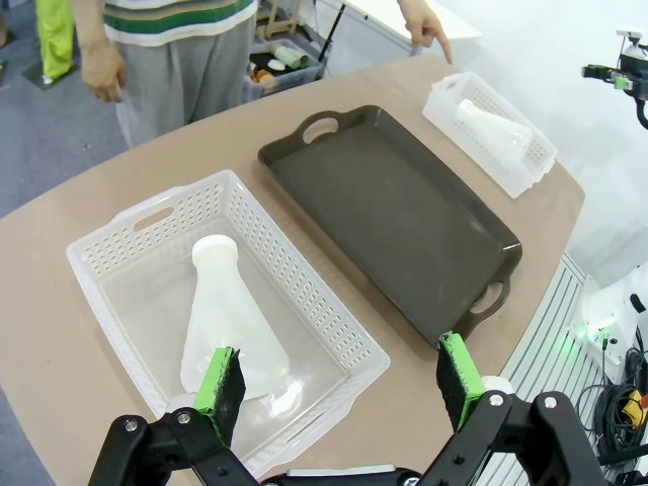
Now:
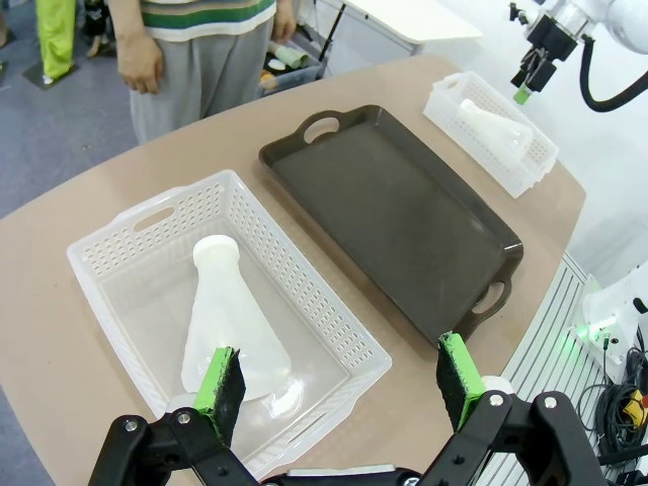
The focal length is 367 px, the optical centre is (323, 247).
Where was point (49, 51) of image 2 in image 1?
[48, 50]
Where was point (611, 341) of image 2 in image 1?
[609, 341]
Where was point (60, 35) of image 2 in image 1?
[60, 35]
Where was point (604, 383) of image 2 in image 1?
[603, 383]
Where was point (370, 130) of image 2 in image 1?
[369, 130]
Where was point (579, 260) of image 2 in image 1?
[578, 261]
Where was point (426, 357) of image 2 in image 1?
[425, 357]
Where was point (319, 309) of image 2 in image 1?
[318, 309]
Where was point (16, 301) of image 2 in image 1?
[16, 300]
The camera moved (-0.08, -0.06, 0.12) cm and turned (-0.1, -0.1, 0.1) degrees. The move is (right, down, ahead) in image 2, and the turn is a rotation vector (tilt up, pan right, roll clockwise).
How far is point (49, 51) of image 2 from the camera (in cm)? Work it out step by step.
In image 1: (48, 50)
Lens distortion: too large to triangulate
Estimated depth ≈ 142.9 cm
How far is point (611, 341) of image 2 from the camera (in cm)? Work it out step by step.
In image 1: (609, 341)
Lens distortion: too large to triangulate
Estimated depth ≈ 68.2 cm
